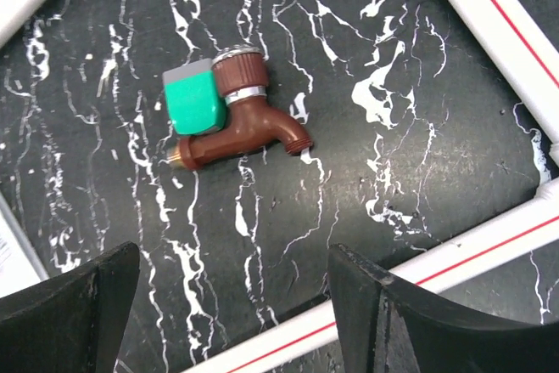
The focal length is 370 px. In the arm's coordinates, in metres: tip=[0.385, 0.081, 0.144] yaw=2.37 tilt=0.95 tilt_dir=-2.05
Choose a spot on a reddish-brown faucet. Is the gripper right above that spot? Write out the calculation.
Reddish-brown faucet: at (261, 125)
Where the gripper would land: (302, 234)
Offset right in the image ≈ -0.022 m
Offset up in the image ≈ 0.077 m
Image right, in the arm's axes = (cos(yaw), sin(yaw)) = (cos(2.37), sin(2.37)) = (-0.717, 0.697)
Image up, in the arm's axes = (-sin(yaw), cos(yaw)) = (-0.697, -0.717)
Move = offset right × image right + offset up × image up = -0.022 × (-0.717, 0.697) + 0.077 × (-0.697, -0.717) = (-0.038, -0.071) m
New position = tip + move = (0.385, 0.081) + (-0.038, -0.071) = (0.347, 0.010) m
Distance to move = √((-0.038)² + (-0.071)²) = 0.081 m
Lined up (within 0.02 m)? 0.081 ≥ 0.02, so no
